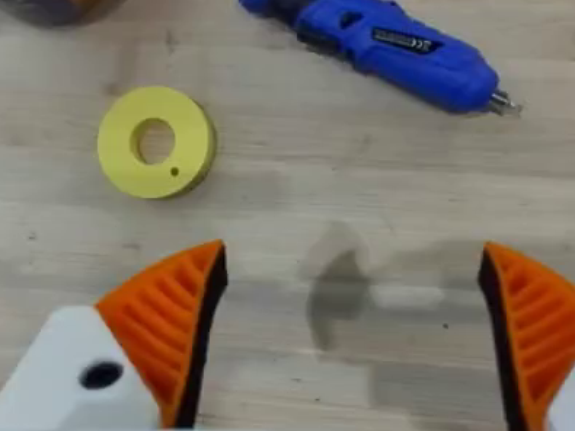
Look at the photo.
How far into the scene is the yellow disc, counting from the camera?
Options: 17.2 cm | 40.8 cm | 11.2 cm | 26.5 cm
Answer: 40.8 cm
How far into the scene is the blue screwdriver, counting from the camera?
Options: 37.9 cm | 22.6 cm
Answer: 37.9 cm
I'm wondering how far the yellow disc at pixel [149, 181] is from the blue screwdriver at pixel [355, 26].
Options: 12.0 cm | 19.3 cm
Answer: 19.3 cm
